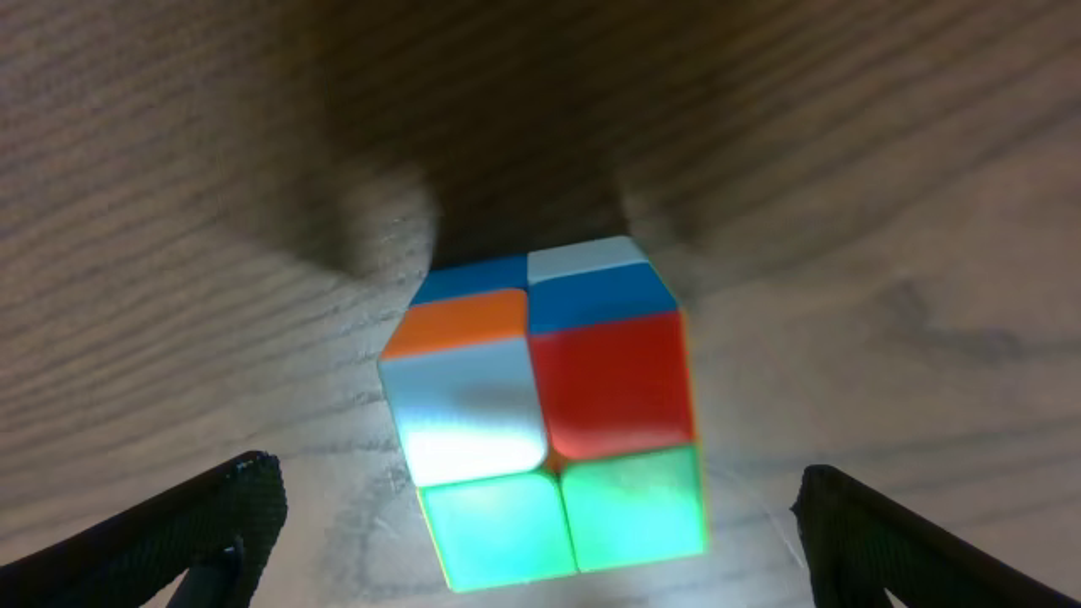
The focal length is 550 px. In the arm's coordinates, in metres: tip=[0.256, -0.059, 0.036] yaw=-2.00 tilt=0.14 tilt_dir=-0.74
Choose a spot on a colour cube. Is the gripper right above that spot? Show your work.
Colour cube: at (534, 377)
Spot straight below the gripper: (534, 502)
Gap right in the image ~ 0.000 m
Gap up in the image ~ 0.023 m
Image right, in the arm's axes = (cos(yaw), sin(yaw)) = (cos(-2.00), sin(-2.00)) = (-0.416, -0.909)
Image up, in the arm's axes = (-sin(yaw), cos(yaw)) = (0.909, -0.416)
Move = gap right * image right + gap up * image up = 0.000 * (-0.416, -0.909) + 0.023 * (0.909, -0.416) = (0.021, -0.010) m
New position = tip + move = (0.256, -0.059) + (0.021, -0.010) = (0.277, -0.069) m
Distance to move = sqrt(0.021**2 + (-0.010)**2) = 0.023 m
Lined up (within 0.02 m)? 0.023 >= 0.02, so no
